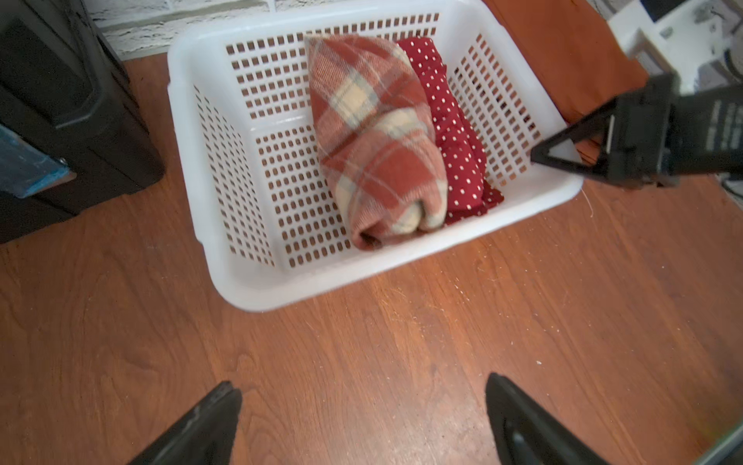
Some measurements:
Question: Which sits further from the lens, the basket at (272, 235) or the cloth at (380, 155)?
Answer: basket

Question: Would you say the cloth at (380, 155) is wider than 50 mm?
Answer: yep

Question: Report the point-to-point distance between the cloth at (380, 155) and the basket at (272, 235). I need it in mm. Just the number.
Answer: 159

